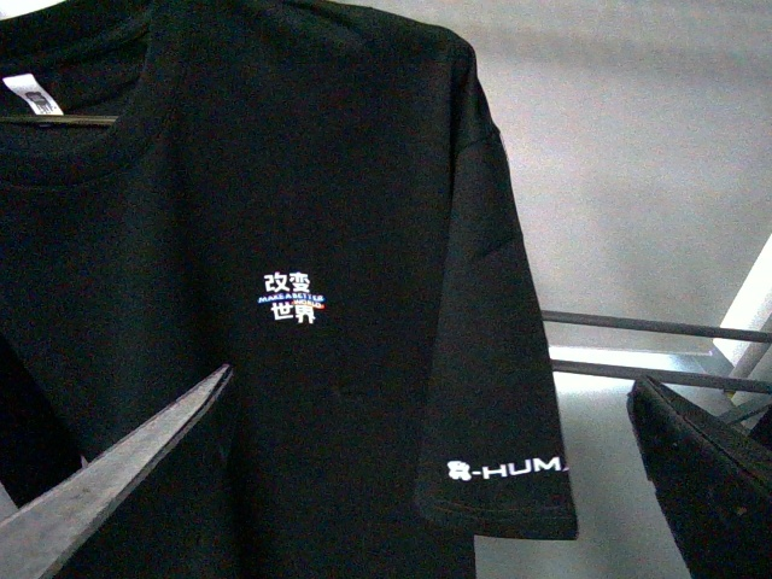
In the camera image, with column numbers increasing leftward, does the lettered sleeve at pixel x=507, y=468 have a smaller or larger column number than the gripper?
smaller
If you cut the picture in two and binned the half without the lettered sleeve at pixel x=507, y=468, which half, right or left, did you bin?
left
